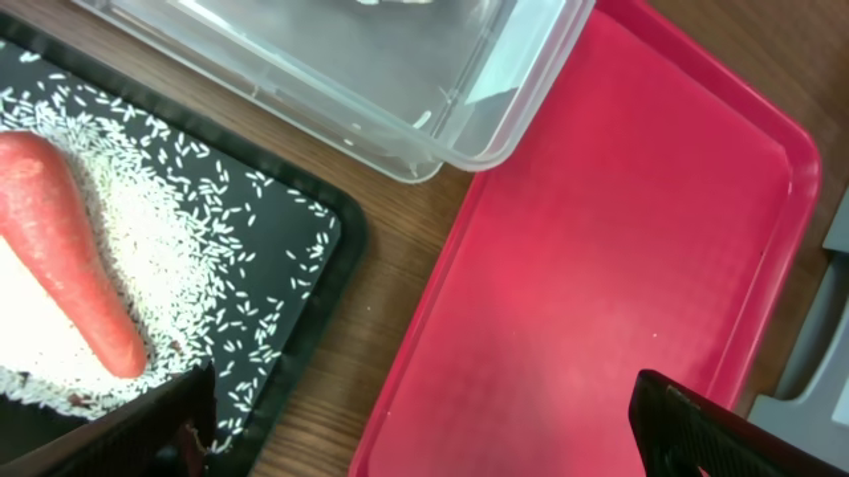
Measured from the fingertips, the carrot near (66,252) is two hundred five millimetres away.
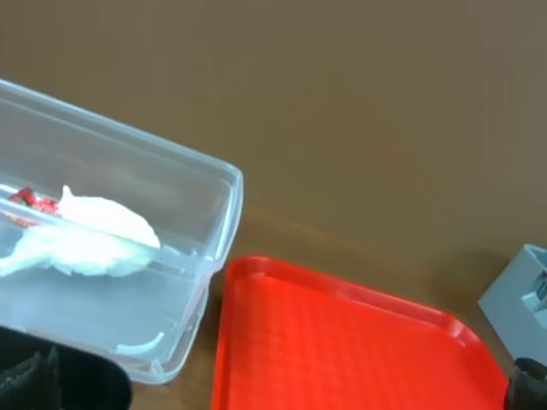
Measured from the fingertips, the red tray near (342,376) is three hundred twenty millimetres away.
